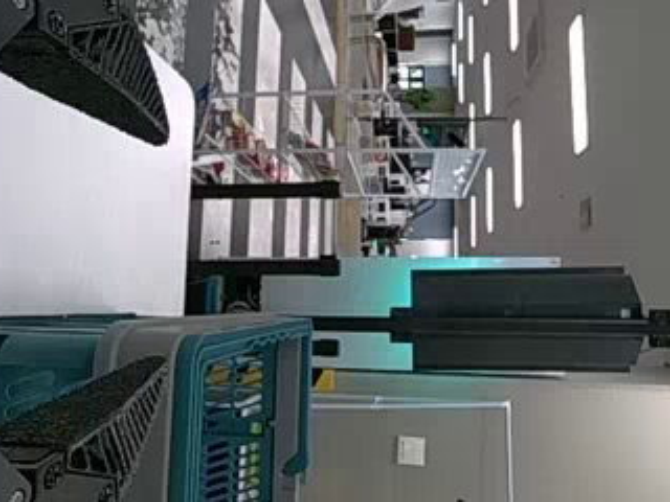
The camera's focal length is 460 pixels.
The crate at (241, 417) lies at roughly 0.5 metres from the camera.
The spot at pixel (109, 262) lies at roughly 0.5 metres from the camera.
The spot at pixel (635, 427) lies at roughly 2.0 metres from the camera.
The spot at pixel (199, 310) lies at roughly 2.3 metres from the camera.
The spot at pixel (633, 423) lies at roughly 2.0 metres from the camera.
